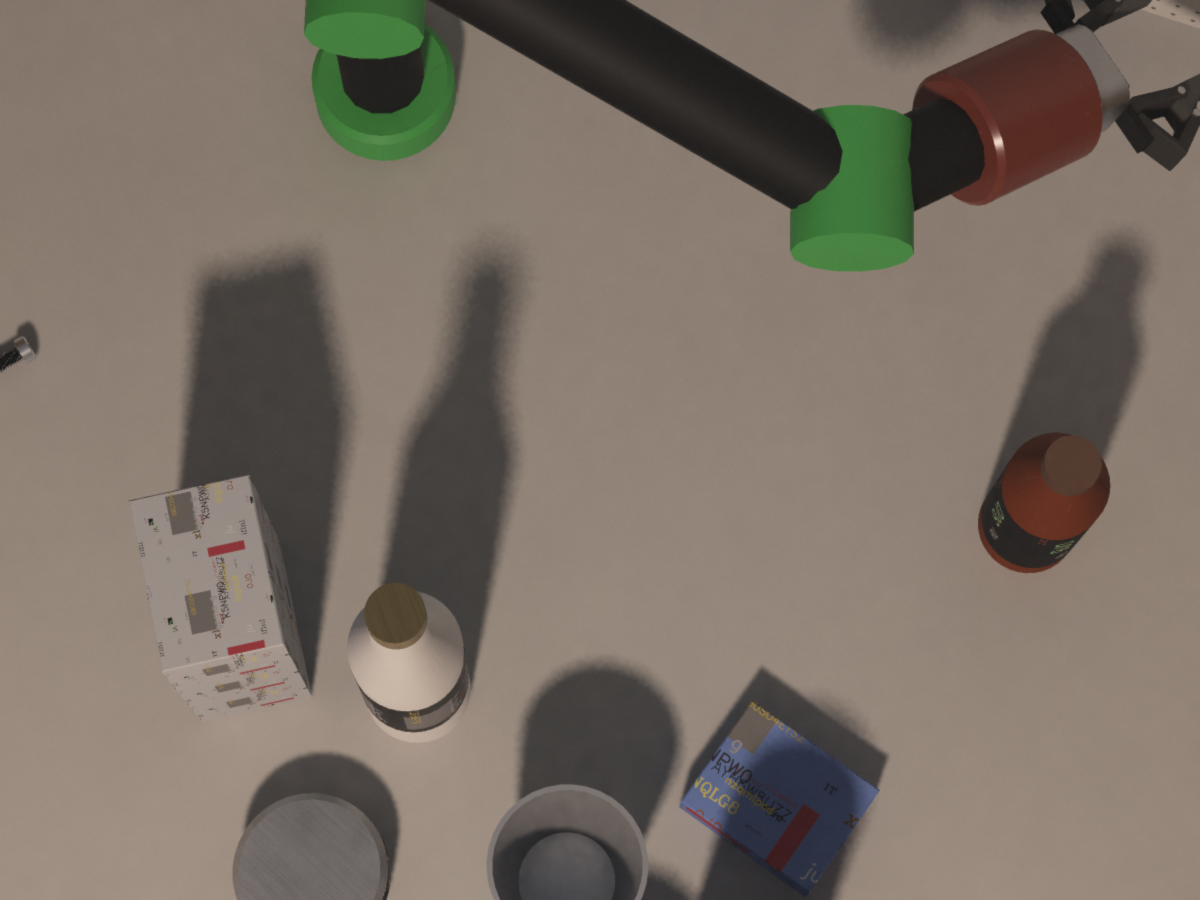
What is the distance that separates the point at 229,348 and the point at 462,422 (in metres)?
0.14

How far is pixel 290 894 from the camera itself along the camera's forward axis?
1510 millimetres

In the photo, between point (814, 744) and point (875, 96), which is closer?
point (814, 744)

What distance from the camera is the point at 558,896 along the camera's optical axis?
1.54 m

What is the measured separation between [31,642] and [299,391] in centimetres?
21.0

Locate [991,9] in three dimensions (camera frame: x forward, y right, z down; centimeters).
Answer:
(168.2, 23.7, -26.7)

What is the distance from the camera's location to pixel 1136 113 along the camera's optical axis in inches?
59.34

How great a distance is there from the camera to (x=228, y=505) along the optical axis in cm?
142.9

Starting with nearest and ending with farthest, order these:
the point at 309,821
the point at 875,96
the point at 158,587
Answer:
1. the point at 158,587
2. the point at 309,821
3. the point at 875,96

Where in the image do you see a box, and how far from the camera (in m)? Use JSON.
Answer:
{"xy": [219, 598], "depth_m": 1.417}

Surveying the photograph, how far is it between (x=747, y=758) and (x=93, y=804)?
36.7 centimetres

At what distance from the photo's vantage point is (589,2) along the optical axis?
136.8 cm

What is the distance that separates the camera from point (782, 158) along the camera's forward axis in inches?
55.38

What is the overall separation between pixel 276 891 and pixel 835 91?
0.58 meters

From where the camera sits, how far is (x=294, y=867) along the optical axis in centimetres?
151.3

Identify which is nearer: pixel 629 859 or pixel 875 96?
pixel 629 859

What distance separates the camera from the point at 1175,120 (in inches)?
60.01

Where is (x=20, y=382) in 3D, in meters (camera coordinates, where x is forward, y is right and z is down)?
(1.615, -0.337, -0.039)
